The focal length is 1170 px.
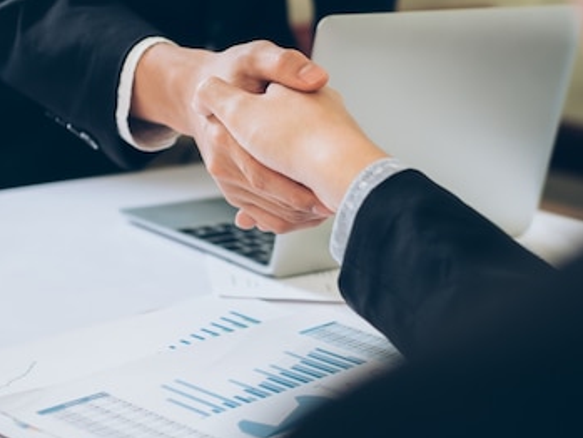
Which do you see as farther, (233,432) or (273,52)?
(273,52)

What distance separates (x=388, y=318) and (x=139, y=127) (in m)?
0.57

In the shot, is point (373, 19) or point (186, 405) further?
point (373, 19)

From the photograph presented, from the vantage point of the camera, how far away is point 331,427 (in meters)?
0.34

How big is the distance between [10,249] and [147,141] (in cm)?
20

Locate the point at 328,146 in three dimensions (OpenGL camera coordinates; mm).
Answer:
(33, 65, -1038)

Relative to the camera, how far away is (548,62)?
1.31 m

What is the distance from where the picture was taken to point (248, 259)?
1261 mm

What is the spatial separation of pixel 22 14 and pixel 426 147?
486 millimetres

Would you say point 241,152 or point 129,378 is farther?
point 241,152

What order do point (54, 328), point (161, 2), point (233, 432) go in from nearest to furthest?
1. point (233, 432)
2. point (54, 328)
3. point (161, 2)

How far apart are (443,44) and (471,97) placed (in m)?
0.09

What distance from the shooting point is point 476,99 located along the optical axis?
127cm

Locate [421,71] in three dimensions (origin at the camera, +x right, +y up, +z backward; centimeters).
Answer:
(13, 15, -118)

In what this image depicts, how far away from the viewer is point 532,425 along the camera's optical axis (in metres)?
0.31

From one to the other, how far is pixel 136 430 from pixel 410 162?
0.50 metres

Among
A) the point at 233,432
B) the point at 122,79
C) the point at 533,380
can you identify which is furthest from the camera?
the point at 122,79

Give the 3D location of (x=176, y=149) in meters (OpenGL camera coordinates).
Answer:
(-0.24, 0.14, -2.41)

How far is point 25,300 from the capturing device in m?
1.12

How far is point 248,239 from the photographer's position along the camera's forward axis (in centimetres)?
135

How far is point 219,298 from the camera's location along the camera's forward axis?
3.75 ft

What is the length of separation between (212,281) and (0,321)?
0.76 ft

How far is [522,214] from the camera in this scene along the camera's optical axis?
1428 mm
